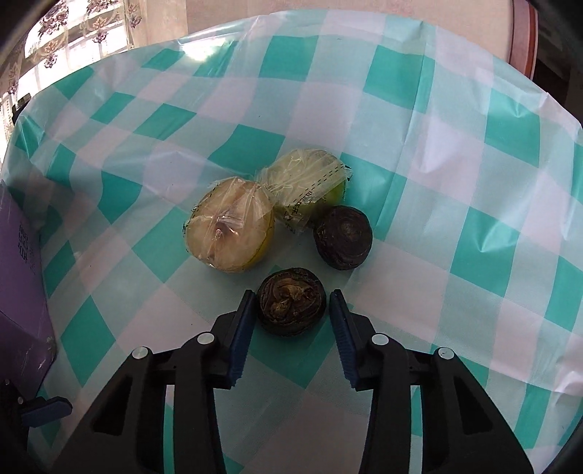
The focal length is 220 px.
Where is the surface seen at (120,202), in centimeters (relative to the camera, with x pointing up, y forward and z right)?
(4.2, 18.7, -18.6)

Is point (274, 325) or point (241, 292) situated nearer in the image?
point (274, 325)

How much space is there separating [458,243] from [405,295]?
0.064 m

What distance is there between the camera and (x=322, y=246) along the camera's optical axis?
0.442ft

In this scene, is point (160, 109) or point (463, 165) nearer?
point (463, 165)

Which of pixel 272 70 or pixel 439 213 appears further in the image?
pixel 272 70

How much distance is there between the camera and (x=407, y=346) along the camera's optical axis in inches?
4.29

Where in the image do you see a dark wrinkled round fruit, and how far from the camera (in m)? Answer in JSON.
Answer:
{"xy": [343, 237], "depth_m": 0.133}

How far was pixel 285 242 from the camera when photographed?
0.517ft

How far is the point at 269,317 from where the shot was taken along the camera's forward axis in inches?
4.28

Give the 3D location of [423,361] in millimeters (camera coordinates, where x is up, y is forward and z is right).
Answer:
(-46, 67, 51)

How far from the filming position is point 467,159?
12.9cm

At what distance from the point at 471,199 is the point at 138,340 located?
0.259m

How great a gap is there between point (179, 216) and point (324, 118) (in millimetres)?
150

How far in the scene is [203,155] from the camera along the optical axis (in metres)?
0.186

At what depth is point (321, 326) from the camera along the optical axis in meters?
0.120

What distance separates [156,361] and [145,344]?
6.4cm

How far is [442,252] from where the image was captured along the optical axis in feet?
0.465
